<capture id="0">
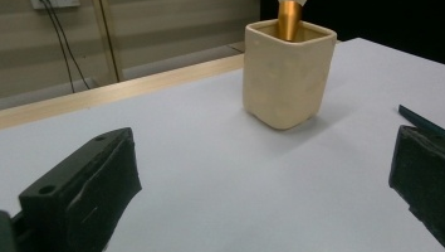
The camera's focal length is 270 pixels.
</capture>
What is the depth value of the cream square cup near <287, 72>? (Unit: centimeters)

27.2cm

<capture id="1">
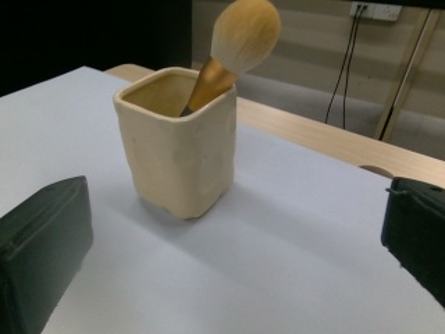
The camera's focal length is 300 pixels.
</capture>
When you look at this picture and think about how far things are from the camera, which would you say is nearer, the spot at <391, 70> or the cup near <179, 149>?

the cup near <179, 149>

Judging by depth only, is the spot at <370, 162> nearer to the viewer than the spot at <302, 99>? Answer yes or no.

yes

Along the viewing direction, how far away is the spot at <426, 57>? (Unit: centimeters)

116.1cm

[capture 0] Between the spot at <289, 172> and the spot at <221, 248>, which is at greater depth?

the spot at <289, 172>

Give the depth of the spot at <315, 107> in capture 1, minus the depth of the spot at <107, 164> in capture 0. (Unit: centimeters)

141.5cm

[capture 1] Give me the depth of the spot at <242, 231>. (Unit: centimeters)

26.9cm

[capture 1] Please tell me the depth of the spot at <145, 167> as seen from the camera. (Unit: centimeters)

25.4cm

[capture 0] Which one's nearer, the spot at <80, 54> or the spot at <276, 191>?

the spot at <276, 191>

